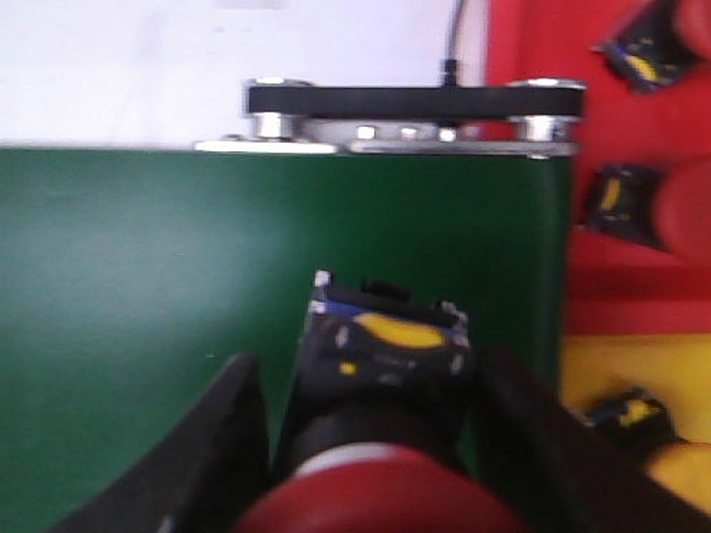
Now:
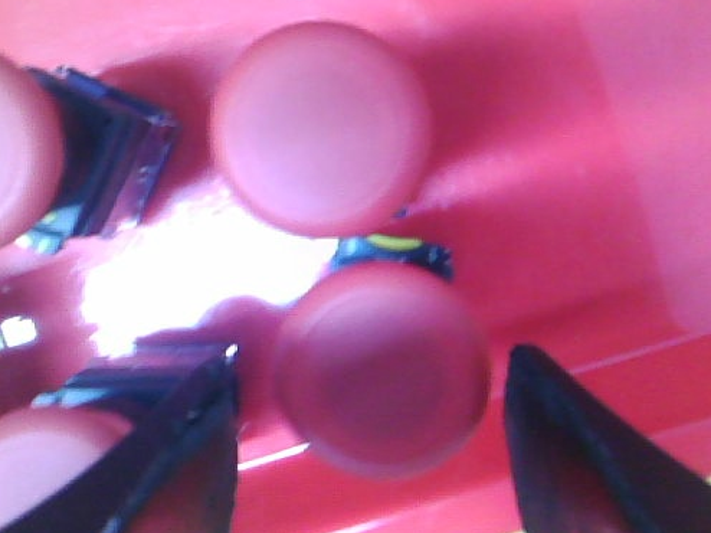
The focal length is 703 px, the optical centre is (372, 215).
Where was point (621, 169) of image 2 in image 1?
out of view
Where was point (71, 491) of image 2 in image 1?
on the gripper
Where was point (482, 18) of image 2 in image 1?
out of view
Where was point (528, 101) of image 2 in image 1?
out of view
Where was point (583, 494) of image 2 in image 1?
on the gripper
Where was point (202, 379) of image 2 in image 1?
on the gripper
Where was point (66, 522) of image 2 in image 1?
on the gripper
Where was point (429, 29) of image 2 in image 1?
out of view
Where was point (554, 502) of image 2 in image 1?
on the gripper
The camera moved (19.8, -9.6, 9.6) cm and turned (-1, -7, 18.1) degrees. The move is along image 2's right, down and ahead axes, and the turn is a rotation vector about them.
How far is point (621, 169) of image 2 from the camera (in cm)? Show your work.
Match in image 1: out of view, so can't triangulate
Estimated depth ~ 19.4 cm
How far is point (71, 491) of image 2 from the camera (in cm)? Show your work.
Match in image 1: it moves with the camera, so can't triangulate
Estimated depth ~ 7.6 cm
